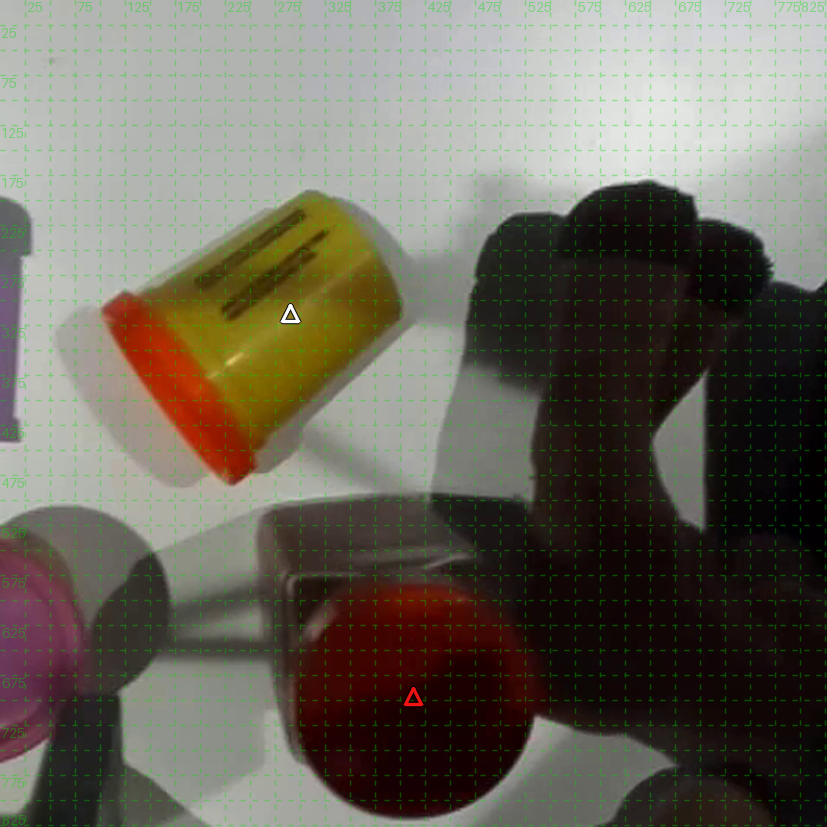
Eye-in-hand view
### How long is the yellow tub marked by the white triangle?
About 5.9 centimeters

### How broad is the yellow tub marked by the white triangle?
About 3.9 centimeters

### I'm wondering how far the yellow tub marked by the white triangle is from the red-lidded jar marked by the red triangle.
About 9.5 centimeters

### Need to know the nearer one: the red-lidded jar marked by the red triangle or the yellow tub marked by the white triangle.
The red-lidded jar

